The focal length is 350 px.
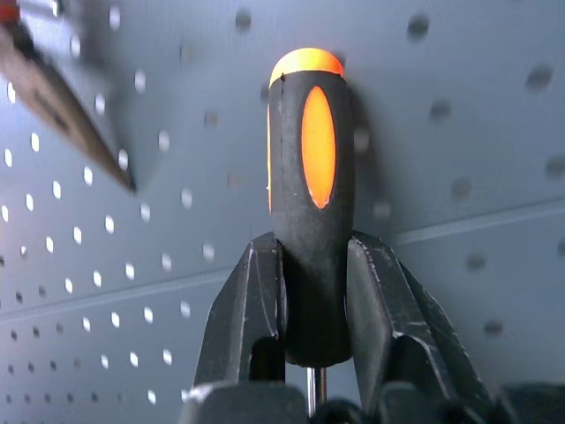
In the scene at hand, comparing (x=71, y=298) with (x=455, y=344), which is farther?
(x=71, y=298)

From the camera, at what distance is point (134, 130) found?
0.139 meters

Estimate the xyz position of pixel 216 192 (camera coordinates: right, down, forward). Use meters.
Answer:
(-0.025, -0.008, 0.135)

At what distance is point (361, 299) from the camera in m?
0.074

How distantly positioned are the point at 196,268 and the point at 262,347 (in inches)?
3.71

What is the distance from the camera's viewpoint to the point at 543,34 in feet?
0.297

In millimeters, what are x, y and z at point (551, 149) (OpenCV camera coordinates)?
(76, -18, 97)

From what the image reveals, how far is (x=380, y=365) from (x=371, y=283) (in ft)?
0.052

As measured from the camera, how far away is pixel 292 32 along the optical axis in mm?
109

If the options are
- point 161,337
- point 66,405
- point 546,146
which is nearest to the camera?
point 546,146

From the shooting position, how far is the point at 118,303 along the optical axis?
0.556 ft

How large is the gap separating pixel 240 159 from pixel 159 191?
0.041 m

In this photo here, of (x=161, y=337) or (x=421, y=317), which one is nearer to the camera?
(x=421, y=317)

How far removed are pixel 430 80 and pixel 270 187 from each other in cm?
5.7

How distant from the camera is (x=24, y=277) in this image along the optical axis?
7.38 inches

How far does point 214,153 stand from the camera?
13.0 centimetres

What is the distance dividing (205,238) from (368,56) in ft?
0.299

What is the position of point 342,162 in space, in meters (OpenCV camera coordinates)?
(0.015, -0.013, 0.086)

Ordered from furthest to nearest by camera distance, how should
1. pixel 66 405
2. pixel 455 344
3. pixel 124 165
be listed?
1. pixel 66 405
2. pixel 124 165
3. pixel 455 344

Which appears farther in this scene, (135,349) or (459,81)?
(135,349)

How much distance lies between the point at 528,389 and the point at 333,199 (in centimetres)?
5.1

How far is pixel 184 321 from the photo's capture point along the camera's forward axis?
160 millimetres

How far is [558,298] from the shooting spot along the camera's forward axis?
0.347 ft
